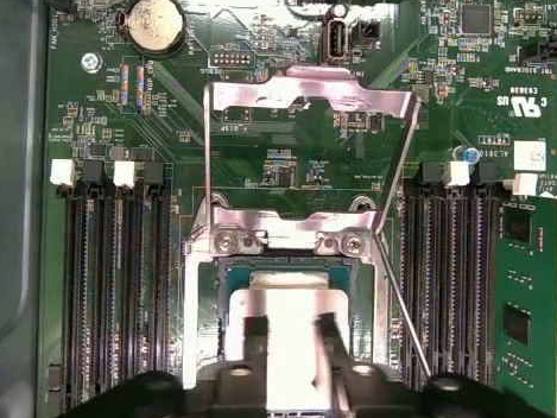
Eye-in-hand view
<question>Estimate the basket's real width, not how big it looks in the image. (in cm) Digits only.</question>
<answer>Not found.</answer>
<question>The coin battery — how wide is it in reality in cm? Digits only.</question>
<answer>2.3</answer>
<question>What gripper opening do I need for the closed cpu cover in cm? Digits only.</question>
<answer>Not in this picture.</answer>
